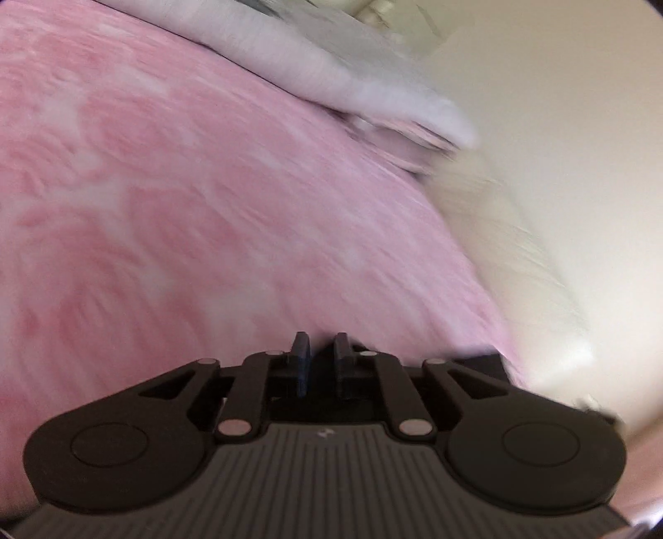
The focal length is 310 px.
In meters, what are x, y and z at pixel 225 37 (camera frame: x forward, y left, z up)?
(0.414, 0.181, 0.396)

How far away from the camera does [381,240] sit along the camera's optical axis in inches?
19.69

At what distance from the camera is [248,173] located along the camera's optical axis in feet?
1.06

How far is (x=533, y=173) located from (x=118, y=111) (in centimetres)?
131.5

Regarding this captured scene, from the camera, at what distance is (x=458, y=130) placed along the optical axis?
87.9 centimetres

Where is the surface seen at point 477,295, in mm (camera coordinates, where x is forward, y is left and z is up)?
(771, -408, -91)

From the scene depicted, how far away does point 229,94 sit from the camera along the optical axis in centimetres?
39.5

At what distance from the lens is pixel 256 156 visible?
1.173 ft

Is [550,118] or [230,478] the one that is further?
[550,118]

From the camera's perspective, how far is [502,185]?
0.97 metres

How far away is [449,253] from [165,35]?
2.714 feet

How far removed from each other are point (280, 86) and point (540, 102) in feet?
3.80

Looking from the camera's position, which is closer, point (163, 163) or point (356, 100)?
point (163, 163)

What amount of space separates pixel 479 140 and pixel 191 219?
1.30m

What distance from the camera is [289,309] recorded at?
25.1 centimetres

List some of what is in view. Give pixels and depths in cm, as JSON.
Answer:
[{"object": "pink bed cover", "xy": [207, 207], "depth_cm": 25.0}]

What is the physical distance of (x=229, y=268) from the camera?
23.0 centimetres

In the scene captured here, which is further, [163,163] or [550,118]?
[550,118]
